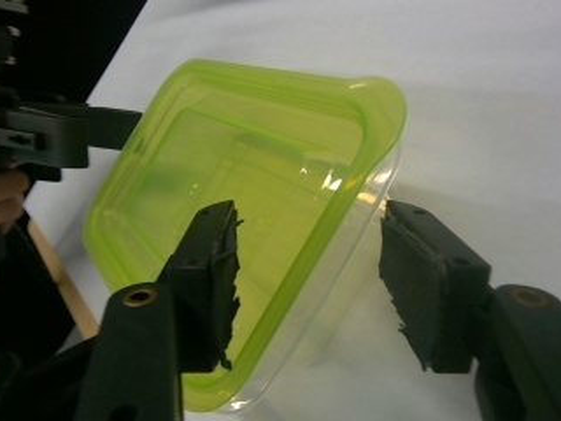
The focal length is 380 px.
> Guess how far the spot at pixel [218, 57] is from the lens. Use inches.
Its depth is about 11.3 inches.
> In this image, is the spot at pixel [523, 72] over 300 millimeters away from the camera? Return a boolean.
False
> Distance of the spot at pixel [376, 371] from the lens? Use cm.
I'd say 13.3 centimeters.
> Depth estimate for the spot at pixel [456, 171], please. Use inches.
5.6 inches.
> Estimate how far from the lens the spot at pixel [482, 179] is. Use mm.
134 millimeters, roughly.
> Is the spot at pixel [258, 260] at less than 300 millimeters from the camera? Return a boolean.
True
